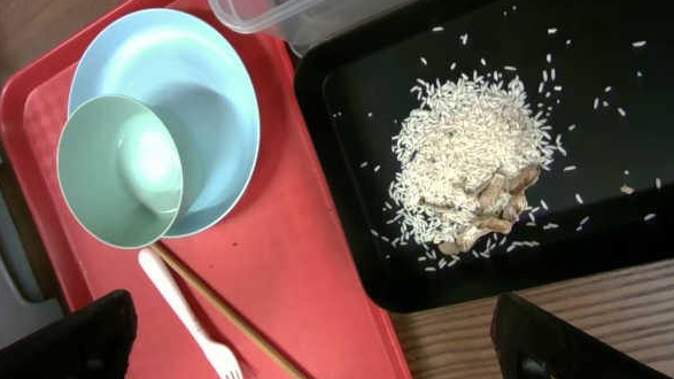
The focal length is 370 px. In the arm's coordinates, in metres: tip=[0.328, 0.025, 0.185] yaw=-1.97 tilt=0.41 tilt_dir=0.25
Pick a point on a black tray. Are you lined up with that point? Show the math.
Black tray: pixel (611, 7)
Spot straight below the gripper: (379, 192)
Error right in the image: about 0.139 m
Error up in the image: about 0.121 m
Image right, in the arm's axes = (cos(yaw), sin(yaw)) = (cos(-1.97), sin(-1.97)) = (-0.389, -0.921)
Image up, in the arm's axes = (-sin(yaw), cos(yaw)) = (0.921, -0.389)
Move = error right * image right + error up * image up = 0.139 * (-0.389, -0.921) + 0.121 * (0.921, -0.389) = (0.057, -0.175) m
New position = tip + move = (0.328, 0.025) + (0.057, -0.175) = (0.385, -0.150) m
Distance to move = sqrt(0.057^2 + (-0.175)^2) = 0.184 m
Lined up (within 0.02 m)? 0.184 >= 0.02, so no
